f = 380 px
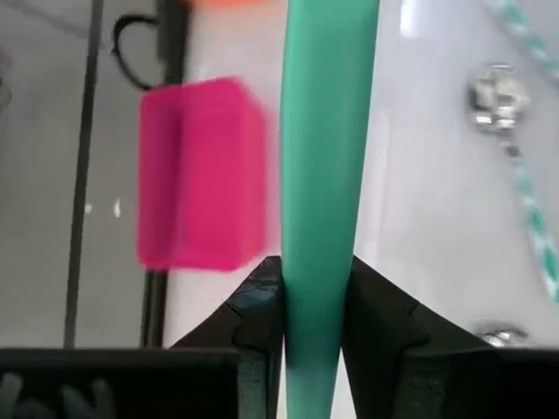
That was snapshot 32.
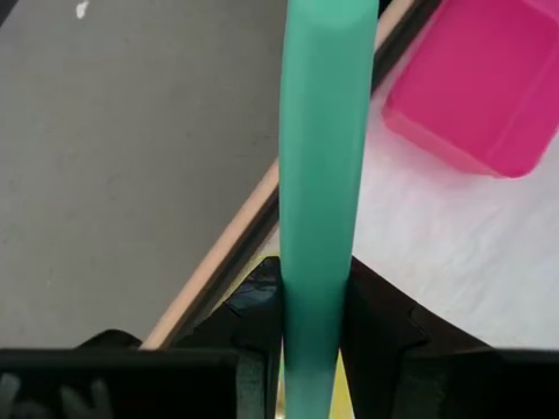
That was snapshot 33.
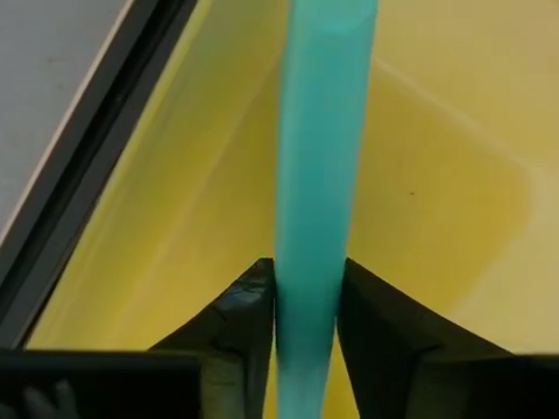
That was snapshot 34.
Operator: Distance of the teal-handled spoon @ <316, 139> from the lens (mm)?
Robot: 75
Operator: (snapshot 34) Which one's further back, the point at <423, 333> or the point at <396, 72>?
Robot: point at <396, 72>
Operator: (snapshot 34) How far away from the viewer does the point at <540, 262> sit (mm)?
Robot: 142
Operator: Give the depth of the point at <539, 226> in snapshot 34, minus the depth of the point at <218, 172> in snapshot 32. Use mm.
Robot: -289
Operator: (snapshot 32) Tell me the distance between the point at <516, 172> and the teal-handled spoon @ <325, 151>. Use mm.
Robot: 312
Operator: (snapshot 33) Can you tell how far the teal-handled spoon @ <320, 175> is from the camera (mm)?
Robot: 78
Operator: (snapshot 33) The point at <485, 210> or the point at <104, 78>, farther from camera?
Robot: point at <104, 78>
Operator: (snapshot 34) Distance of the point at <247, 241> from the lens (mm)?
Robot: 138
